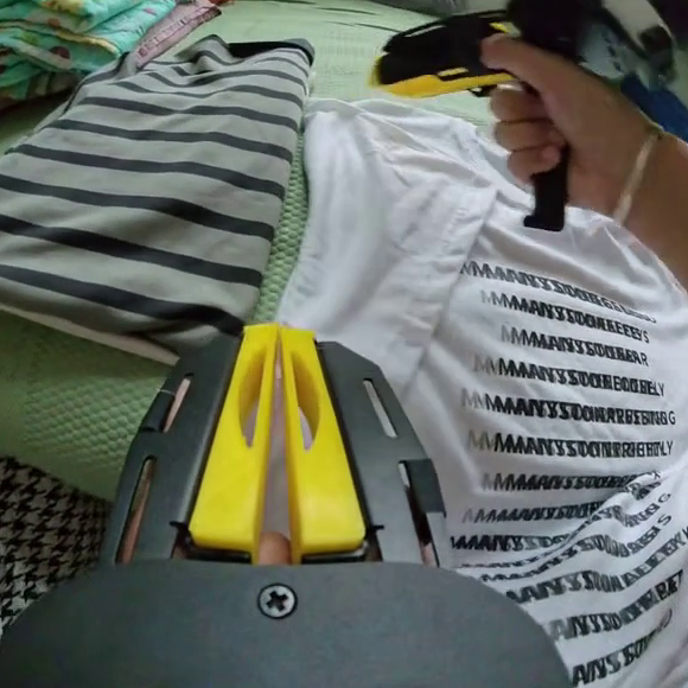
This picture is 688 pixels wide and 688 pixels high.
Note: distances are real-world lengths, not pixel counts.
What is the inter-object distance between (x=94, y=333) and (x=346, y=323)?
0.187m

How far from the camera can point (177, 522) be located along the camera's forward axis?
5.8 cm

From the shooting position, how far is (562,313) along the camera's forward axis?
284 mm

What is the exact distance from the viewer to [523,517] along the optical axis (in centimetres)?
23.3

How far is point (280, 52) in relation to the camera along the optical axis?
1.032 feet

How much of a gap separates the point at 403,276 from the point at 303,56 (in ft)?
1.102

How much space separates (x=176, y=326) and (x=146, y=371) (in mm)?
42

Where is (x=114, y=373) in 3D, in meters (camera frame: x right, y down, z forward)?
(-0.161, 0.021, 0.197)

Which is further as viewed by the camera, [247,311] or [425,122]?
[425,122]

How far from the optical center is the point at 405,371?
0.241 meters

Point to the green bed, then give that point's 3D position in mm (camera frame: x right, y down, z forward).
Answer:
(31, 389), at (-235, 36, 178)

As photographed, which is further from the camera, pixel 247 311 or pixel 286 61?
pixel 286 61

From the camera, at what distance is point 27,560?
0.260 metres

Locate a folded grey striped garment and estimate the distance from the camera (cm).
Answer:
(125, 186), 20.7 cm

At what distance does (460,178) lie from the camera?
0.317 metres

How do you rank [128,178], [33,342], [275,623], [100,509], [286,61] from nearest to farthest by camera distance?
[275,623] < [33,342] < [128,178] < [286,61] < [100,509]

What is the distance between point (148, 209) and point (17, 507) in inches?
16.53

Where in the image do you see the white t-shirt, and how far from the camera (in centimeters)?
(564, 363), 26.6 centimeters

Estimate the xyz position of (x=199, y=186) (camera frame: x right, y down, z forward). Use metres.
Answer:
(-0.107, -0.123, 0.223)

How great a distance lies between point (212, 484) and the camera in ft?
0.221
